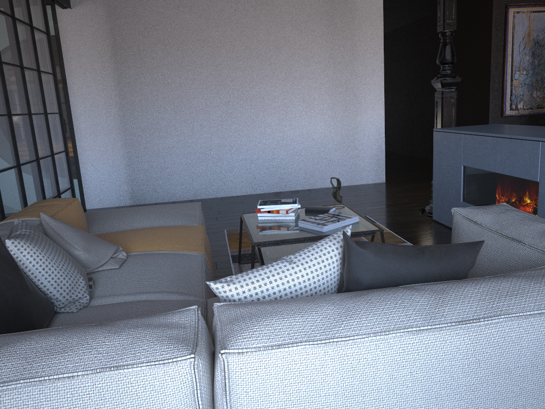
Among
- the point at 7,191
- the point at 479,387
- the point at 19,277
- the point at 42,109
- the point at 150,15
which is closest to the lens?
the point at 479,387

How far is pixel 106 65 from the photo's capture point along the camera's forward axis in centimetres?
564

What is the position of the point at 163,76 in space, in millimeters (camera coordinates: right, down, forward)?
(-1336, -1594, 5765)

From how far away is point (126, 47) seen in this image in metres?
5.64

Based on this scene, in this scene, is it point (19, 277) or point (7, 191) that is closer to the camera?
point (19, 277)

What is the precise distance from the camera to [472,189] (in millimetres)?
3687

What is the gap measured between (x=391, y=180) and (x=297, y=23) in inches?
95.9

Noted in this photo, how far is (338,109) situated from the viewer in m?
6.17

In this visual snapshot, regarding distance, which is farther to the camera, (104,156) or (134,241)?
(104,156)

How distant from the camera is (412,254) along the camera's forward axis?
1.36 metres

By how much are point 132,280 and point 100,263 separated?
251 mm

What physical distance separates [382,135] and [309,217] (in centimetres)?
363

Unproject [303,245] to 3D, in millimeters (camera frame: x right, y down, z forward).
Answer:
(212, 256, 3210)

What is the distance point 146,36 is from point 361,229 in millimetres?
4168

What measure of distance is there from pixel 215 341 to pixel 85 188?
5.27 m

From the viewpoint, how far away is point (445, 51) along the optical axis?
4260 millimetres

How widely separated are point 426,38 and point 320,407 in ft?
26.8

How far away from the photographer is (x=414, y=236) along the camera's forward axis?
12.8 ft

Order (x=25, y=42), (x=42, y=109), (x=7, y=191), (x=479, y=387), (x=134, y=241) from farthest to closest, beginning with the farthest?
(x=42, y=109)
(x=25, y=42)
(x=7, y=191)
(x=134, y=241)
(x=479, y=387)

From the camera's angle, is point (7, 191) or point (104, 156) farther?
point (104, 156)

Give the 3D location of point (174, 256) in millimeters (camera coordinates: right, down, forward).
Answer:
(-514, 257, 2485)

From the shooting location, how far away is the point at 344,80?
610cm

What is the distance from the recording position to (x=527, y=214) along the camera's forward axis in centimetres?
186
